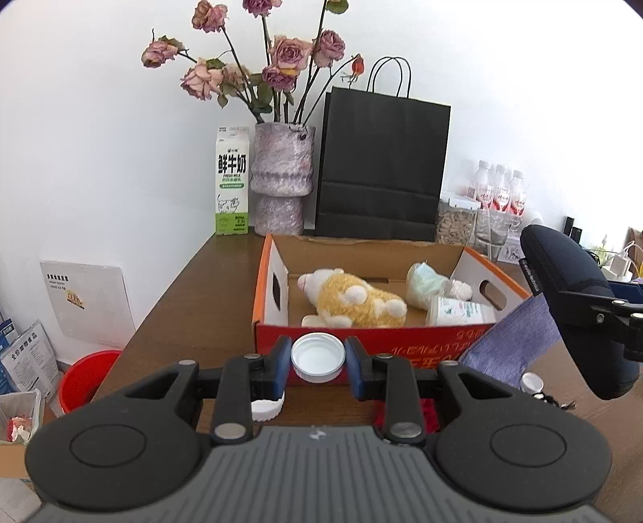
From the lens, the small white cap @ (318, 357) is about 4.9 inches away.
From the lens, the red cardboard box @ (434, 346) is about 10.3 inches away.
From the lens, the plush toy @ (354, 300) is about 12.0 inches away.
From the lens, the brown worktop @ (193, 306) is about 14.9 inches away.
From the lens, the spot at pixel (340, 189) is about 23.7 inches away.
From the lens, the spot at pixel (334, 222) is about 24.6 inches away.
